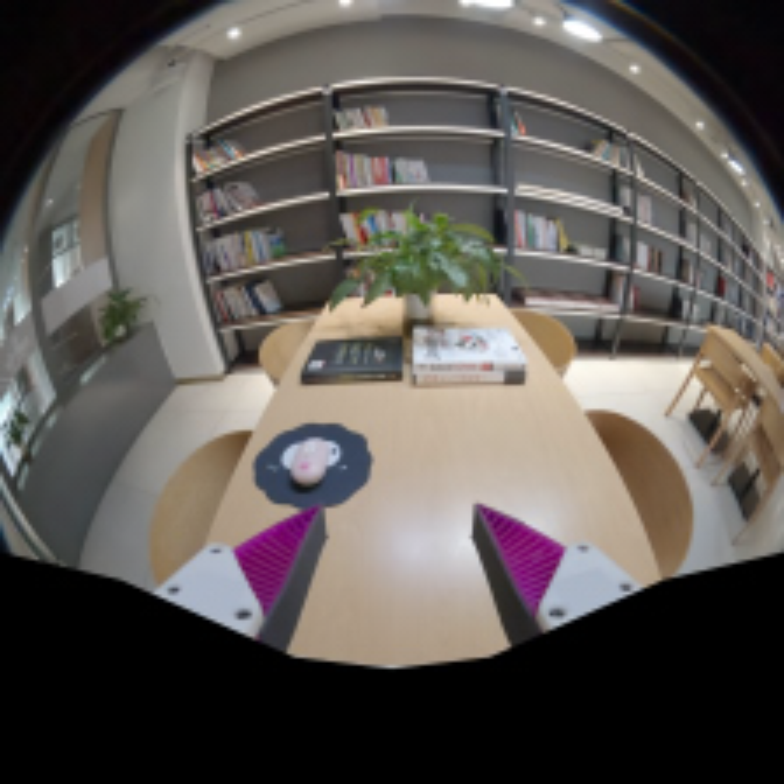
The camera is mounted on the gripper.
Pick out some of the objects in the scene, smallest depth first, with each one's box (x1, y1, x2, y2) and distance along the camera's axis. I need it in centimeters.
1. pink computer mouse: [290, 438, 329, 486]; 47.4 cm
2. dark round placemat: [256, 424, 371, 508]; 49.9 cm
3. wooden chair: [150, 430, 252, 584]; 50.4 cm
4. green potted plant: [329, 206, 522, 332]; 71.3 cm
5. white book: [413, 326, 528, 374]; 72.6 cm
6. black book: [301, 336, 402, 385]; 74.5 cm
7. wooden chair: [511, 308, 578, 374]; 97.7 cm
8. wooden chair: [259, 322, 312, 385]; 105.4 cm
9. white book: [256, 280, 284, 312]; 214.3 cm

